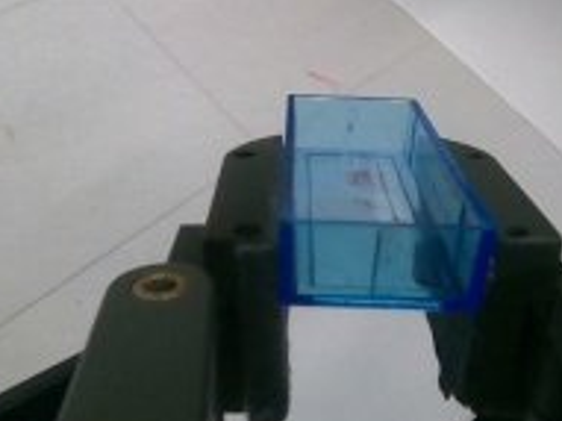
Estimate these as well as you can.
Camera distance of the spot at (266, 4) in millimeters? Approximately 250 mm.
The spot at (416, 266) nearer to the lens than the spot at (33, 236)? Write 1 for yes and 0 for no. 1
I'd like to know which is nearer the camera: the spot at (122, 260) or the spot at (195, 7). The spot at (122, 260).
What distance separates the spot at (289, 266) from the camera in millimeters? Approximately 88 mm.
